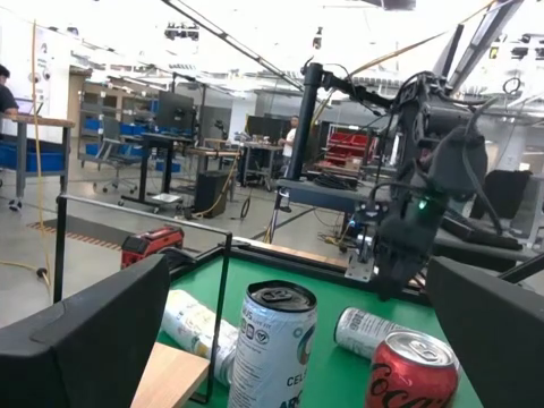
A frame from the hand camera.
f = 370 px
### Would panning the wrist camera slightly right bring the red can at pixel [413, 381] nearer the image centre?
Yes.

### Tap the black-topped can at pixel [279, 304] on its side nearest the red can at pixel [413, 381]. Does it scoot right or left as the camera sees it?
Left.

